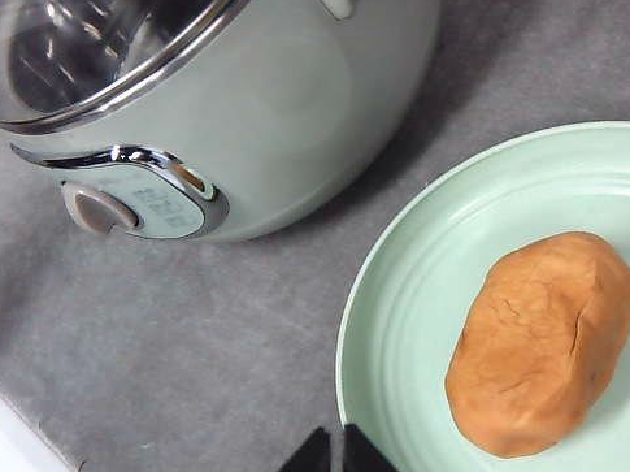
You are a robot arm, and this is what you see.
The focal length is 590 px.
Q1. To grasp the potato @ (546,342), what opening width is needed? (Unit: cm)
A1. 5.8 cm

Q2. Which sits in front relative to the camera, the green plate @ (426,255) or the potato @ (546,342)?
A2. The potato

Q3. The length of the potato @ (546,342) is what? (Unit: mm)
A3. 89 mm

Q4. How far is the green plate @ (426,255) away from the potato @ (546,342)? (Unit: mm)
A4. 99 mm

